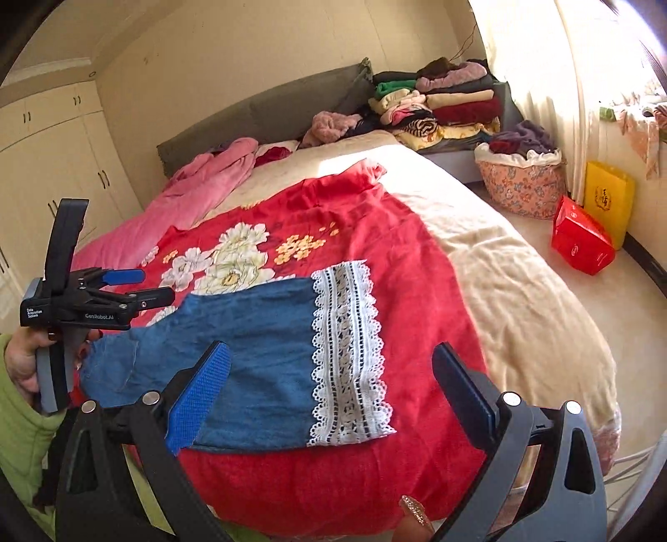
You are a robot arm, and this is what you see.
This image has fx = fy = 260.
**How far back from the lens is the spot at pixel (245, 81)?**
178.3 centimeters.

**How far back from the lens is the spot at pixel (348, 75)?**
164.3 centimeters.

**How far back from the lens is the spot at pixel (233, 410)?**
21.1 centimeters.

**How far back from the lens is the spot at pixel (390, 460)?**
14.9 centimeters.

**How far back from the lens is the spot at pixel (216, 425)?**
20.0 centimeters.

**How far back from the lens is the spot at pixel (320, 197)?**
58.9 centimeters.

